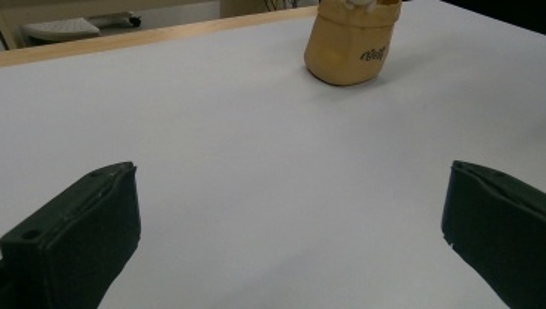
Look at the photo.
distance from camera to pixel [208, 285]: 16.0 centimeters
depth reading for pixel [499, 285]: 7.9 centimeters
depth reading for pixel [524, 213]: 7.0 centimeters
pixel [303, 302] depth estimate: 15.9 centimeters
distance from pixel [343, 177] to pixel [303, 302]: 9.7 centimeters
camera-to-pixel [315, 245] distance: 18.5 centimeters
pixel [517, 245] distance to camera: 7.3 centimeters
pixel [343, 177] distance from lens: 22.9 centimeters
